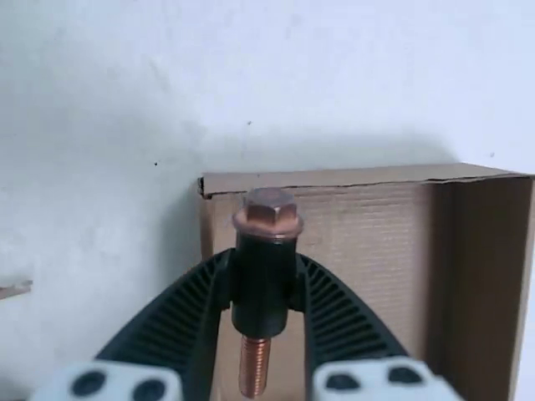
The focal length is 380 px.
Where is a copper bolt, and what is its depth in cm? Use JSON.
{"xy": [268, 213], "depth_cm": 11.0}
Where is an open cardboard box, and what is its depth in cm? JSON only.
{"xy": [376, 242], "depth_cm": 21.7}
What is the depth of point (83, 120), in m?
0.178
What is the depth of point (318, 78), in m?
0.196
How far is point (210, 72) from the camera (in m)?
0.185
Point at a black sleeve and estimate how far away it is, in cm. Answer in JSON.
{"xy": [261, 288], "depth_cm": 11.9}
